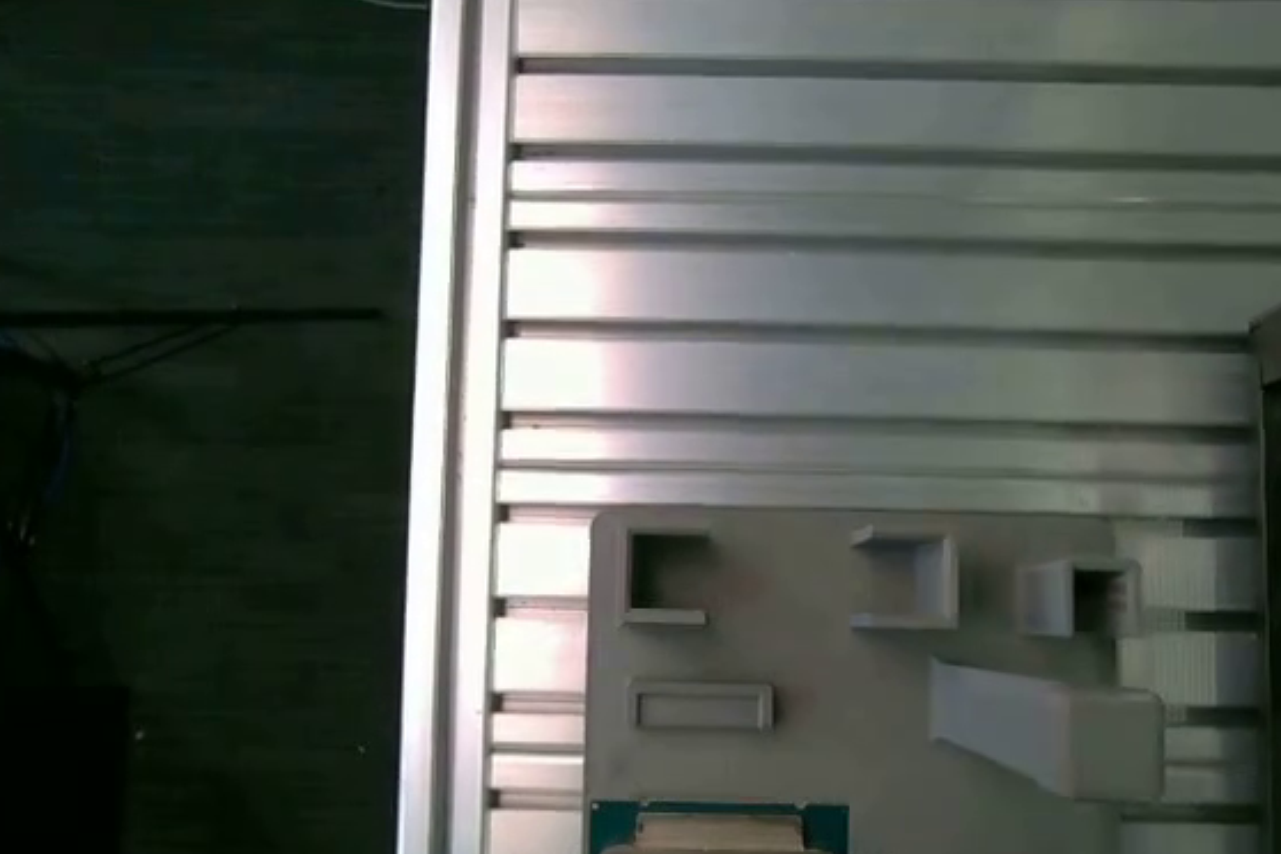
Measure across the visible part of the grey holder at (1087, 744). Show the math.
Real size ≈ 2.8 cm
Edge pixels: (1039, 783), (1054, 683)
Apparent size = √((1054 − 1039)² + (783 − 683)²) = 101 px
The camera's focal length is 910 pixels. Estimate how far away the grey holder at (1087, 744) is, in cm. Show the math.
Distance = focal length × real size ÷ apparent size = 910 × 2.8 ÷ 101 = 25.2 cm
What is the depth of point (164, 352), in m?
1.165
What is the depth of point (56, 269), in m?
1.279
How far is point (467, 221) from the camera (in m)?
0.403
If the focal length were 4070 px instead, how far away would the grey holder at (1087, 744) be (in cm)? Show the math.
Distance = focal length × real size ÷ apparent size = 4070 × 2.8 ÷ 101 = 112.8 cm
